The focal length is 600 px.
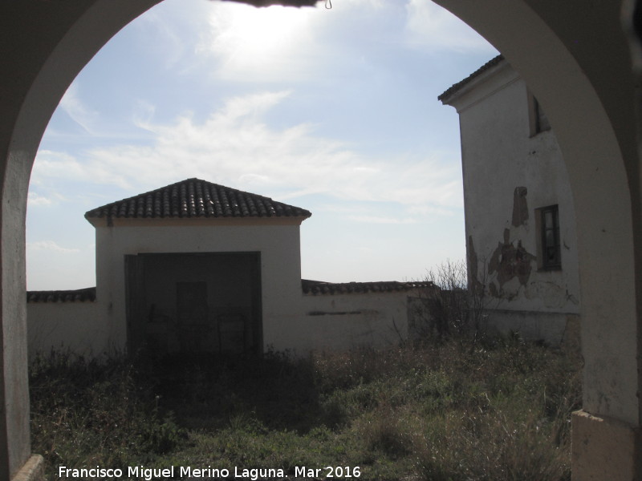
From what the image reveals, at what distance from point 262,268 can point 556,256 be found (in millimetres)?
6313

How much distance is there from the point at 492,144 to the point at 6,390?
531 inches

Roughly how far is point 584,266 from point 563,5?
1.52 metres

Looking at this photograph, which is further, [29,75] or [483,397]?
[483,397]

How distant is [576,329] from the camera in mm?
11531

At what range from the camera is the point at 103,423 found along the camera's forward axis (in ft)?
22.4

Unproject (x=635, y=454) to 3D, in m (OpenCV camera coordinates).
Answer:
(1.66, 1.13, 3.16)

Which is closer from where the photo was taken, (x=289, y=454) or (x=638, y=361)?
(x=638, y=361)

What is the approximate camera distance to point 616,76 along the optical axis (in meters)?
3.38

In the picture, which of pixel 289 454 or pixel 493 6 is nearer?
pixel 493 6

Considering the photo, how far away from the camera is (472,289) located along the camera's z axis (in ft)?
49.3

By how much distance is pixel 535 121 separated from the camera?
1318cm

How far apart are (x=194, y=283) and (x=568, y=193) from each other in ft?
35.0

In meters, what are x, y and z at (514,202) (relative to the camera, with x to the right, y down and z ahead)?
(4.44, -0.87, 13.78)

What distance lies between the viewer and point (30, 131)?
3.05 metres

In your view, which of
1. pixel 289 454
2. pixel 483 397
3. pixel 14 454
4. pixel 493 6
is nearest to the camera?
pixel 14 454

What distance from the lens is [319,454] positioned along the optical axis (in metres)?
6.13

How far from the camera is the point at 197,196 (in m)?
14.6

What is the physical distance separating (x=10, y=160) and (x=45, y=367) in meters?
7.05

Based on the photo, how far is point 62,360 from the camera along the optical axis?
994 centimetres

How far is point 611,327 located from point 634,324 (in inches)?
7.1

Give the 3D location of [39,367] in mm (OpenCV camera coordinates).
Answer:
(-4171, 1886, 8914)

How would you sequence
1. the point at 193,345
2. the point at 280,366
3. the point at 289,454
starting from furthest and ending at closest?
the point at 193,345, the point at 280,366, the point at 289,454
